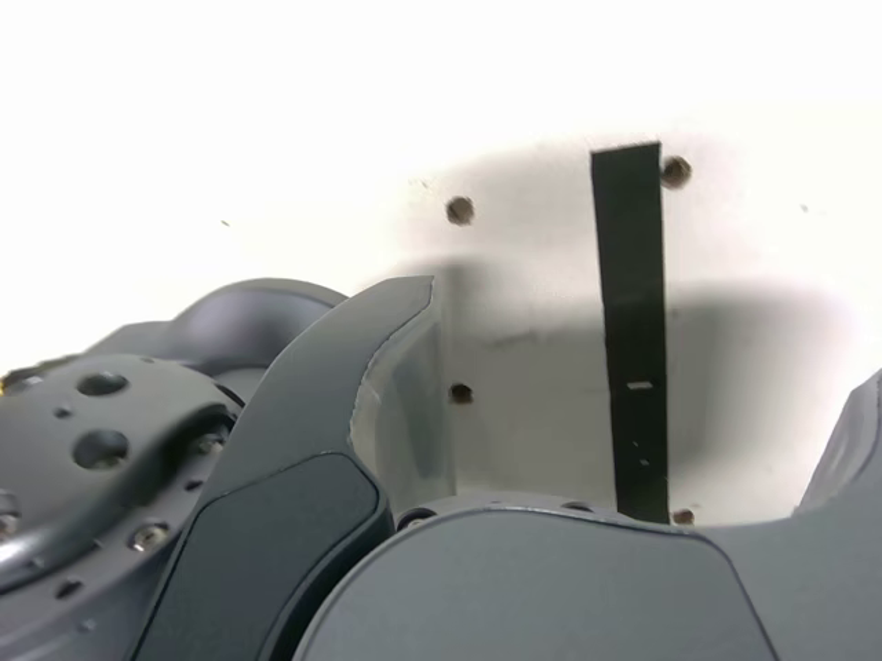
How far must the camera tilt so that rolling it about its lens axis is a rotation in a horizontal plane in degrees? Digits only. 26
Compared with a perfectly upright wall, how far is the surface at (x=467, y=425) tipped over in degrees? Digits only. 90
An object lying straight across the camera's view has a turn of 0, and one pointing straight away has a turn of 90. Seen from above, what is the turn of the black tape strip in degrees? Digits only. 79
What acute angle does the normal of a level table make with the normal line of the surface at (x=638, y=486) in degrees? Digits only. 1
